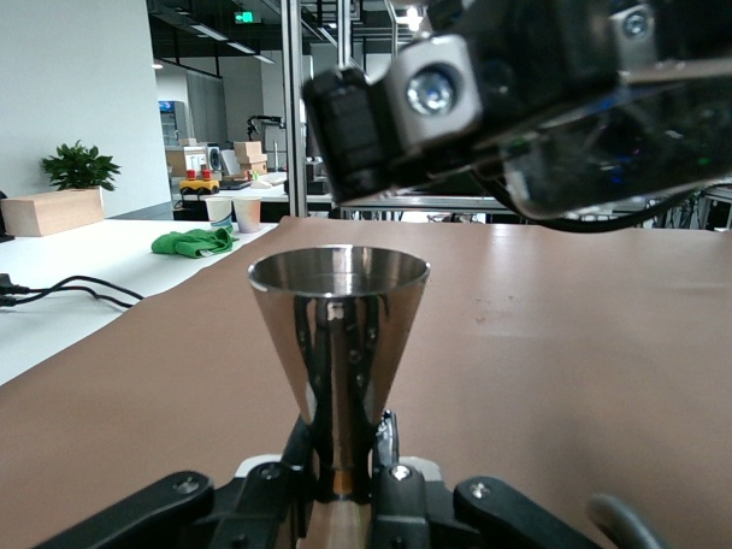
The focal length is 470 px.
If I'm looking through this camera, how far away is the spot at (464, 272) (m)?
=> 0.826
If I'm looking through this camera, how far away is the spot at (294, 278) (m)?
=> 0.131
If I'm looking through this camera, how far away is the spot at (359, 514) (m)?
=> 0.129
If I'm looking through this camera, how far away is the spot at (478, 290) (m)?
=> 0.729
